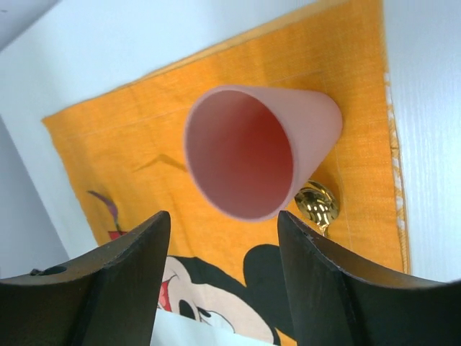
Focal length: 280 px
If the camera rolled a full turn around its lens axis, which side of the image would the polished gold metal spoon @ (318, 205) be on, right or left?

Right

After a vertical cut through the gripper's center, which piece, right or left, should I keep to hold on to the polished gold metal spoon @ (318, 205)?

Right

